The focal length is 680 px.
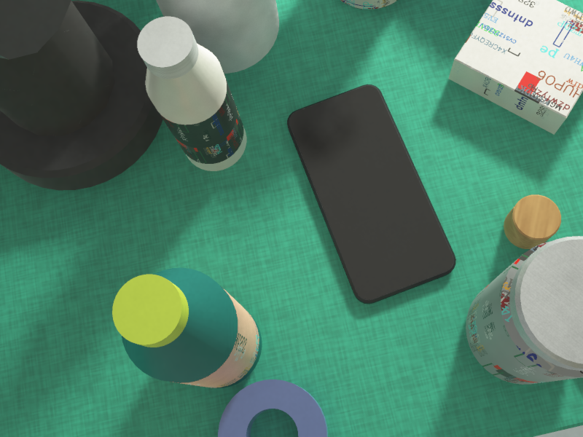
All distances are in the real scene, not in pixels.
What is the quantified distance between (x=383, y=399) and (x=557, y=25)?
0.906 ft

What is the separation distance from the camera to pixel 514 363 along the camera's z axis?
0.354 metres

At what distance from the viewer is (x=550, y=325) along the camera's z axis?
30.9 cm

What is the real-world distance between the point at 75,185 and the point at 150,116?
0.072 metres

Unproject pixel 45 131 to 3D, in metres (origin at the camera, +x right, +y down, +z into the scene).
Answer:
(-0.165, -0.058, 0.454)

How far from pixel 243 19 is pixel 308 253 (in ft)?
0.529

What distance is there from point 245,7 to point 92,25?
0.399 ft

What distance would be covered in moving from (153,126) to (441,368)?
257mm

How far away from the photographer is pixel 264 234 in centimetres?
46.6

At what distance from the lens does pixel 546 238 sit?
16.66 inches

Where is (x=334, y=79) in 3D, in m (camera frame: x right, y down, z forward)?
(0.031, -0.102, 0.494)

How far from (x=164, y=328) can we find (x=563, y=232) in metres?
0.290

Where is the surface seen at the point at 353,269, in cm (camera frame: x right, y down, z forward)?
(4.1, 3.3, 44.7)

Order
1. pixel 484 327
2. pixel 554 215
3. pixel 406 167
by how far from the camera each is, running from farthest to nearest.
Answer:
1. pixel 406 167
2. pixel 554 215
3. pixel 484 327

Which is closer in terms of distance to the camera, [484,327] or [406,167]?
[484,327]

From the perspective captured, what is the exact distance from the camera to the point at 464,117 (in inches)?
18.80

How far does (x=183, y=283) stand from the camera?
0.317 metres

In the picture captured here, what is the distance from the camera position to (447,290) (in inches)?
17.56

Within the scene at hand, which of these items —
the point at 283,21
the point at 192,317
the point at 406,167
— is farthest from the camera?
the point at 283,21

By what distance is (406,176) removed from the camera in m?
0.461

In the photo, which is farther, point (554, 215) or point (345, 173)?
point (345, 173)

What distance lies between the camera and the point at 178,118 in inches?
15.53

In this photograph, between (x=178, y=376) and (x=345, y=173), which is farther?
(x=345, y=173)
